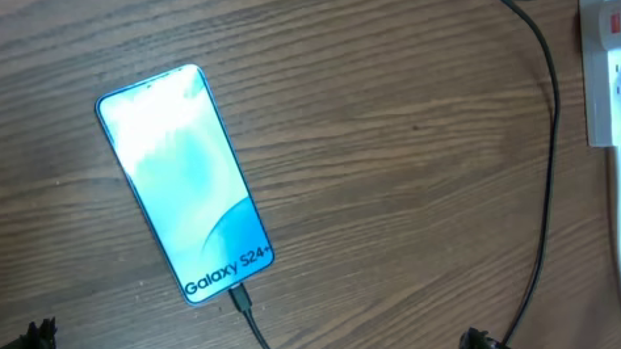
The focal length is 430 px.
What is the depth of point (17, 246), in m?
0.271
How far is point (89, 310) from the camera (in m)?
0.292
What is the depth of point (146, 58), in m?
0.288
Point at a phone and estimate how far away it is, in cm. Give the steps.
Pixel: (159, 113)
Edges: (144, 80), (234, 285)
Apparent size = sqrt((234 - 144)^2 + (285 - 80)^2) = 224 px
Actual size: about 15.8 cm
Distance = focal length * actual size / apparent size = 430 * 15.8 / 224 = 30.3 cm
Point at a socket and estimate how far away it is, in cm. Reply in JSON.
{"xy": [615, 96], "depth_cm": 44.3}
